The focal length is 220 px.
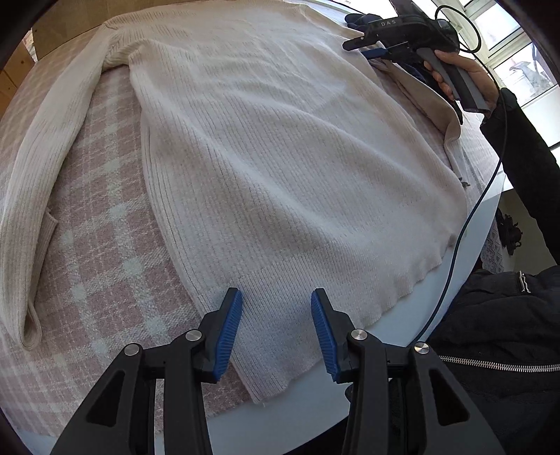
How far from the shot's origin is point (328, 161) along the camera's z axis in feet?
0.545

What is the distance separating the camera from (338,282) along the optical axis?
145 mm

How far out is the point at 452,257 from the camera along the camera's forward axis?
0.662 ft

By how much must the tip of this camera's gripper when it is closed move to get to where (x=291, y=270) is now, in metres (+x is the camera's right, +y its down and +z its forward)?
(0.010, -0.012, 0.006)

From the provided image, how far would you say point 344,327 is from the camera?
0.272ft

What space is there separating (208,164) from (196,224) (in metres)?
0.040

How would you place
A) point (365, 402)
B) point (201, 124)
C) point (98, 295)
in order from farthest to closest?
1. point (201, 124)
2. point (98, 295)
3. point (365, 402)

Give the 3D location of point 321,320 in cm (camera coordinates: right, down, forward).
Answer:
(2.1, 4.0, 9.3)

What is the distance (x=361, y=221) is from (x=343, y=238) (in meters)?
0.028

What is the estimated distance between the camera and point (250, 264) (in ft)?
0.426

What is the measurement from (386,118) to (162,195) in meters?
0.250

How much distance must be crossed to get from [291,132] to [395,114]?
15.7 centimetres

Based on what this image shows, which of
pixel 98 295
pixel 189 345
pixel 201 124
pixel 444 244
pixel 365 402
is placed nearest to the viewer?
pixel 365 402

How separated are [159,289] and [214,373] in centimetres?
7.2

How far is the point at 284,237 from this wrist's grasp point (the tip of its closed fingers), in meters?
0.035

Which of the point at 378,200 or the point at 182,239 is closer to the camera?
the point at 182,239

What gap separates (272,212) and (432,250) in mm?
182

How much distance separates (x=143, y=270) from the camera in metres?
0.112

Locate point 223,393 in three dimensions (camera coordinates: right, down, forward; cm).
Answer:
(-3.4, 10.3, 10.8)

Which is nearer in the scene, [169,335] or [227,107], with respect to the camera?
[169,335]

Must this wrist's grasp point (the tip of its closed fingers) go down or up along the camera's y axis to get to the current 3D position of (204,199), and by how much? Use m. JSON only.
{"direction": "up", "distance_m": 0.058}

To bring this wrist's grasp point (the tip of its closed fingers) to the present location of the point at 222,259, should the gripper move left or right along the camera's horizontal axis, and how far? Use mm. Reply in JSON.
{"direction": "left", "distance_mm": 32}

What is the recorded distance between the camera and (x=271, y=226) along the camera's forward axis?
0.445ft

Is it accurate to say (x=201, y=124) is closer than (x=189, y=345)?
No

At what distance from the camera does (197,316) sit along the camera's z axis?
11.8 centimetres

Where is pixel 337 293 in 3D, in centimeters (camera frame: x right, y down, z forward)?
(4.4, 4.1, 14.4)

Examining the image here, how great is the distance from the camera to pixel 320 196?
6.17 inches
